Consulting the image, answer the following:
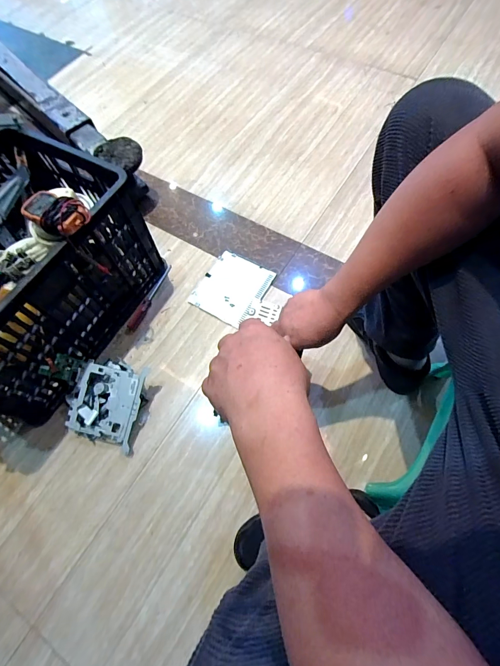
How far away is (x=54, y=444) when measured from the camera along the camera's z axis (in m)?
0.704

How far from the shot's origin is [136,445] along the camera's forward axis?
0.686 meters

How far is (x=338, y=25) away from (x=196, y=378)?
154.7cm

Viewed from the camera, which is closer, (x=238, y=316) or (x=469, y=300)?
(x=469, y=300)

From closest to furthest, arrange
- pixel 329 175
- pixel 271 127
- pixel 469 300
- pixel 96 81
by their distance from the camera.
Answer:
pixel 469 300 < pixel 329 175 < pixel 271 127 < pixel 96 81

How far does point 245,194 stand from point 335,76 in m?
0.626

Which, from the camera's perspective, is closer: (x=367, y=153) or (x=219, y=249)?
(x=219, y=249)

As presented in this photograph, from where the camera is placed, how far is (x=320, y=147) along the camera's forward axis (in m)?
1.011

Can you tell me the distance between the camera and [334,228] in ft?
2.906

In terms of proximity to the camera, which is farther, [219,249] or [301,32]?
[301,32]

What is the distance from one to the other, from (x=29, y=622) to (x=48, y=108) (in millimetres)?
1286

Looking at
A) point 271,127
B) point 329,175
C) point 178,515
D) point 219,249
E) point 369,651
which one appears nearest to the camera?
point 369,651

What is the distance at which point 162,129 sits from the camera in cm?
110.5

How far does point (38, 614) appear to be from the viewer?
594mm

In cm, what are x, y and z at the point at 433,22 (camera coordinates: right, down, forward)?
(73.2, -124.1, 130.0)

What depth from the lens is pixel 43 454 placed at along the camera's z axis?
27.52 inches

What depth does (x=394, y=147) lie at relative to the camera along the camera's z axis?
409 millimetres

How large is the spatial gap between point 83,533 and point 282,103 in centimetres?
135.5

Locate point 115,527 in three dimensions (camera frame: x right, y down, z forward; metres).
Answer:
(-0.262, 0.378, 0.630)

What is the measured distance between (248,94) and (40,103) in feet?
2.200

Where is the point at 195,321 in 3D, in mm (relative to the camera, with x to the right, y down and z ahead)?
(-132, -29, 790)

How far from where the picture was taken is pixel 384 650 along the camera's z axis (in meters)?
0.148

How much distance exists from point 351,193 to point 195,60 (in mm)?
890
